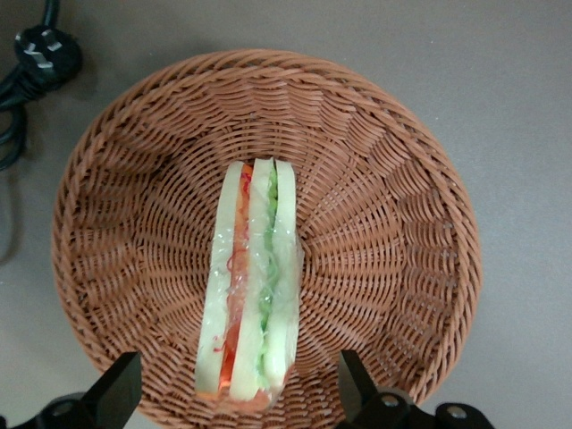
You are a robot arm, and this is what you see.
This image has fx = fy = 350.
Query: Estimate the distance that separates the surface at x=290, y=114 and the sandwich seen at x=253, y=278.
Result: Approx. 11.7 cm
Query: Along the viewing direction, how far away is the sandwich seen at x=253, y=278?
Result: Approx. 21.5 cm
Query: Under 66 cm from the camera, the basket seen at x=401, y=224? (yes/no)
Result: Yes
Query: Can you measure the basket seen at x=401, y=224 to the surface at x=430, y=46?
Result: Approx. 12.9 cm
